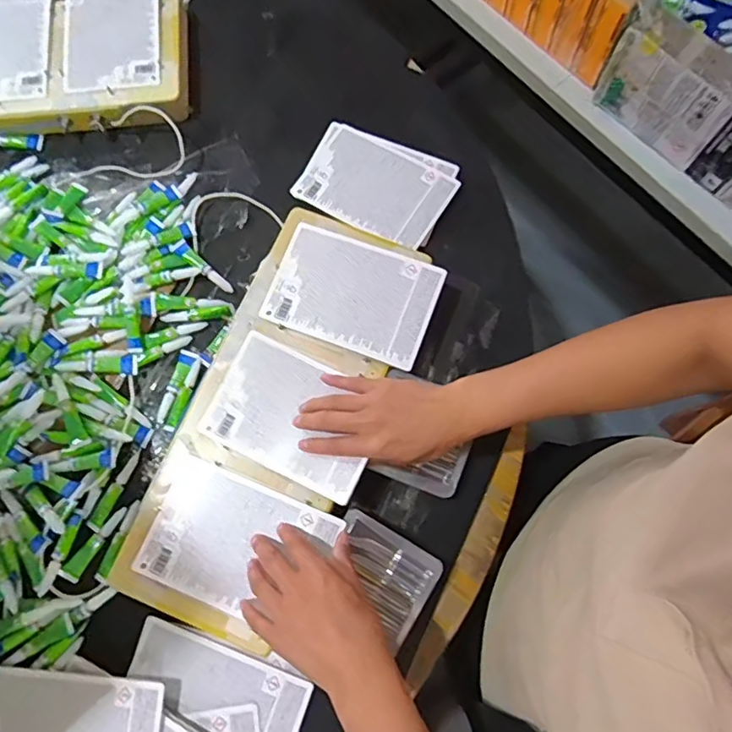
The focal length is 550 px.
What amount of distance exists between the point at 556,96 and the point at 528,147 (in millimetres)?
806

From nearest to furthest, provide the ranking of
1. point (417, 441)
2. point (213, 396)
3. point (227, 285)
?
1. point (417, 441)
2. point (213, 396)
3. point (227, 285)

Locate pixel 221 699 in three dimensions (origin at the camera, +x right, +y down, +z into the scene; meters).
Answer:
(-0.135, 0.311, 0.511)

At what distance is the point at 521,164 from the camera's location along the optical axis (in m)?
1.506

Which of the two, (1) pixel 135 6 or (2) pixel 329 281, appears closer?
(2) pixel 329 281

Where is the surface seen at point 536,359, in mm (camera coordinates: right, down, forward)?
(149, -6, 479)

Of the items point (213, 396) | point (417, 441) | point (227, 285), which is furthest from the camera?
point (227, 285)

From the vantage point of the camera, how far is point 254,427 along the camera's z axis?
544mm

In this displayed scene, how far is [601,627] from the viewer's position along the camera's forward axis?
0.298m

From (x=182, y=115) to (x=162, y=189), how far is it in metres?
0.108

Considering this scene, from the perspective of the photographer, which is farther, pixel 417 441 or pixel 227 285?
pixel 227 285

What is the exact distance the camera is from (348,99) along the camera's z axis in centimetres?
66.6

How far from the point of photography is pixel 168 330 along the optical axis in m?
0.600

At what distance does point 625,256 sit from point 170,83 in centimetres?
126.6

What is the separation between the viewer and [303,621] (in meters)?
0.431

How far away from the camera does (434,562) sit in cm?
51.7

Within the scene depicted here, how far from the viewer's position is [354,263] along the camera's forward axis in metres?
0.581

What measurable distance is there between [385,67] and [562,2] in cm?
21.5

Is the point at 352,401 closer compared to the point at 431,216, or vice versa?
the point at 352,401

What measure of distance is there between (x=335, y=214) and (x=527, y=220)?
0.922 m

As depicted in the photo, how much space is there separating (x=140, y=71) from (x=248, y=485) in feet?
1.679

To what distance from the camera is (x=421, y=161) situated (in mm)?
655

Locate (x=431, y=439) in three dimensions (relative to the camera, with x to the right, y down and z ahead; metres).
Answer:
(0.058, 0.065, 0.485)
